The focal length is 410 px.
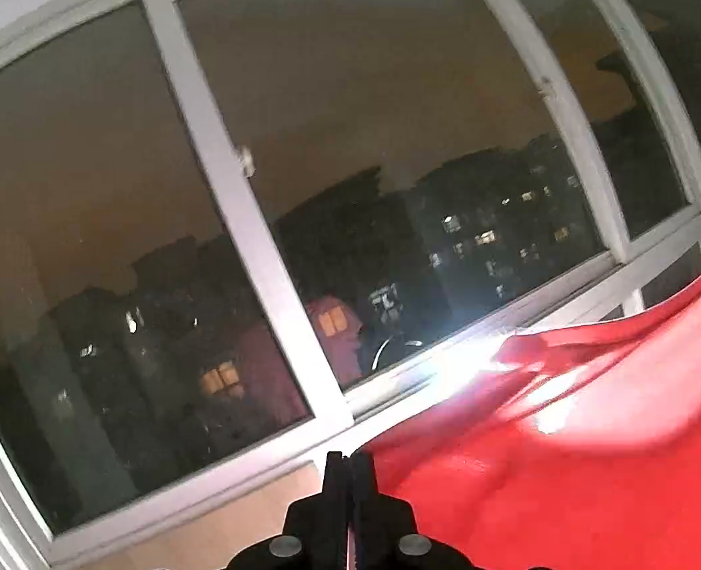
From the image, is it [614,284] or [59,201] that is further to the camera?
[614,284]

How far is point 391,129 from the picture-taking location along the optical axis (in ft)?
2.189

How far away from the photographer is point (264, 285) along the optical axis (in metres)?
0.549

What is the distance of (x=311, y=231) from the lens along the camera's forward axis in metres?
0.620

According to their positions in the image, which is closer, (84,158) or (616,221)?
(84,158)

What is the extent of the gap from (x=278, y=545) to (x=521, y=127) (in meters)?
0.870

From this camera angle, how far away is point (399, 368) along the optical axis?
25.58 inches

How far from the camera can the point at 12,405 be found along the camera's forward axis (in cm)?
44.0

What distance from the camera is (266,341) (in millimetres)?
558

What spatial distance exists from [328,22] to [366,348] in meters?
0.590

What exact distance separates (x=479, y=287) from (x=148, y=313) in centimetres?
54.9

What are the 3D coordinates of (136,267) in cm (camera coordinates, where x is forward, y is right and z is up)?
(50.7, -29.1, 3.4)

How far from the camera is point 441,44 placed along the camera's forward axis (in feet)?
2.334

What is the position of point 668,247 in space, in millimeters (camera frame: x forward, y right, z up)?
(839, 831, 140)

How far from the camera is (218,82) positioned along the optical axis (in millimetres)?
574

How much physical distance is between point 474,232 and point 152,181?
0.536 metres
